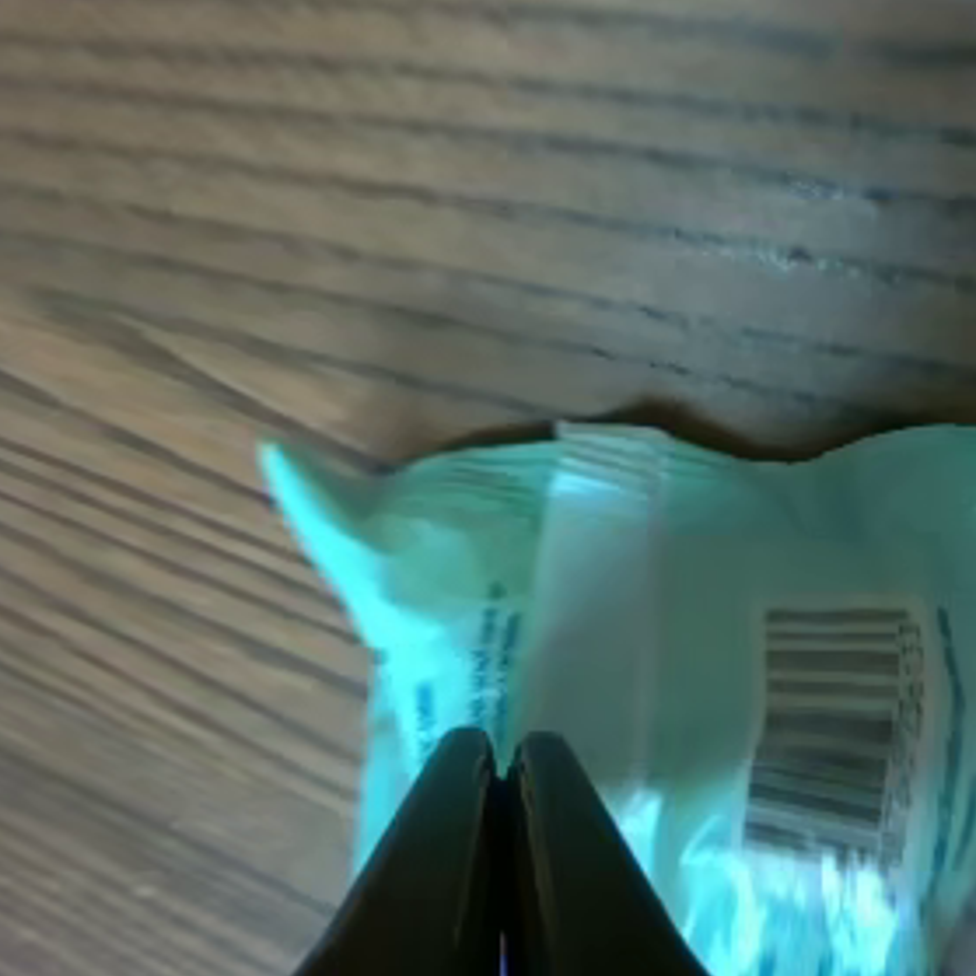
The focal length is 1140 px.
Report the longest visible dimension of the barcode.
Answer: 1.0in
How wide is the barcode from the gripper's point of view?
a: 1.3in b: 0.6in
Answer: b
how far away is the barcode from the camera in this shot
a: 4.6in b: 3.1in
Answer: a
